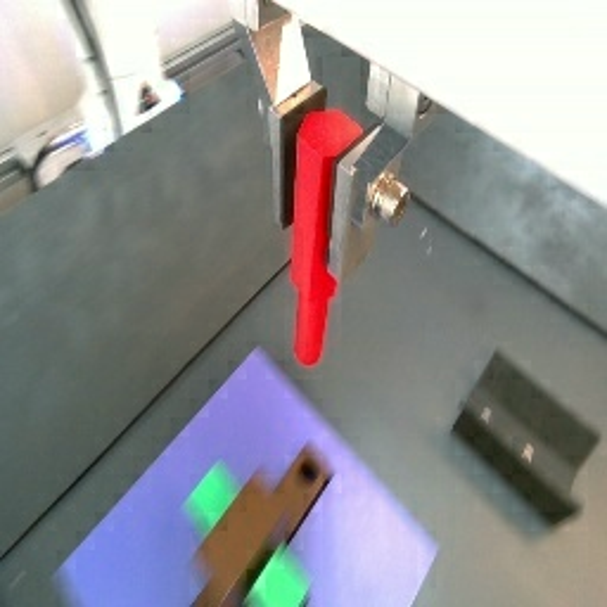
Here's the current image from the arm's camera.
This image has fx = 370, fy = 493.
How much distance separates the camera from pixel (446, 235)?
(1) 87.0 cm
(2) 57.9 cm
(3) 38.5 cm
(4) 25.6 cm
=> 2
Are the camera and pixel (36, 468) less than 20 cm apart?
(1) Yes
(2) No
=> 2
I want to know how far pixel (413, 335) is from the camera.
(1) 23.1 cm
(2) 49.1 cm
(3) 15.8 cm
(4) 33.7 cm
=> 2
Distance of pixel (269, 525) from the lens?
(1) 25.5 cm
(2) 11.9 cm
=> 1
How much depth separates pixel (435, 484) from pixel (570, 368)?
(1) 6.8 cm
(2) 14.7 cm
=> 1
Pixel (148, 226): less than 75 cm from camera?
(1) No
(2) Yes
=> 2
